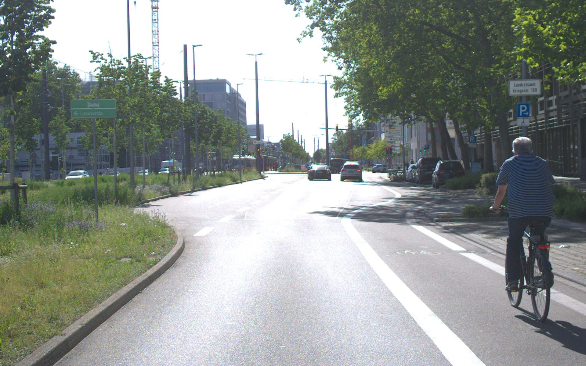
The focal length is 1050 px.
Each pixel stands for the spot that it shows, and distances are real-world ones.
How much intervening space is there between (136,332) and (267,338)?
1249mm

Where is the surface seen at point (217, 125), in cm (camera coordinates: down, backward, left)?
(-346, -6800, 481)

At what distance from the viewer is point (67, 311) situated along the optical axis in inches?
399

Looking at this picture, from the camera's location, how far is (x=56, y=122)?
74.1 meters

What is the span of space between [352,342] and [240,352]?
1.03m

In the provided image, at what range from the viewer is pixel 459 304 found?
11.5m

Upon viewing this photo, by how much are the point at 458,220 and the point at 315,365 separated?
65.4ft

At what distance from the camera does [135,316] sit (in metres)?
10.8

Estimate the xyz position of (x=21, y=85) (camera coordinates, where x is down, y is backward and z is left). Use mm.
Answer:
(-1934, -21648, 5580)

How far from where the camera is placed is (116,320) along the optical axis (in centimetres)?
1034

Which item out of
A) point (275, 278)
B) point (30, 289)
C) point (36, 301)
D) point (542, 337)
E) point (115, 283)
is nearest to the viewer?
point (542, 337)

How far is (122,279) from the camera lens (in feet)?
43.7

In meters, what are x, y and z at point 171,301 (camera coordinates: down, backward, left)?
(1.38, -11.91, 1.36)

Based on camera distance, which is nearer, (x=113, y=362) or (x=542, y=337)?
(x=113, y=362)

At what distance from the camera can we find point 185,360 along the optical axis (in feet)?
27.2

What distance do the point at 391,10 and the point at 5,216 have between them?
29479 millimetres

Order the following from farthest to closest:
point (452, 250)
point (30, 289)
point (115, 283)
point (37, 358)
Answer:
point (452, 250), point (115, 283), point (30, 289), point (37, 358)

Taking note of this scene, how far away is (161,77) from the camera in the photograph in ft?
154

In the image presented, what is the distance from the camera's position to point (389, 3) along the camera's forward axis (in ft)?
157

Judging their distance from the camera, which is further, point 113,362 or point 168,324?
point 168,324

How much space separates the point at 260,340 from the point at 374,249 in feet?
34.4

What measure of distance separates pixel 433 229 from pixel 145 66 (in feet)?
59.9
